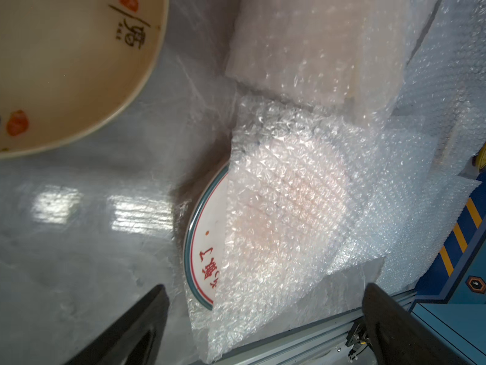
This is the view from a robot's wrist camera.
[request] Distance, please: fingertips to the cream plate @ <70, 57>. Use millimetres. Number only.
[reply] 137
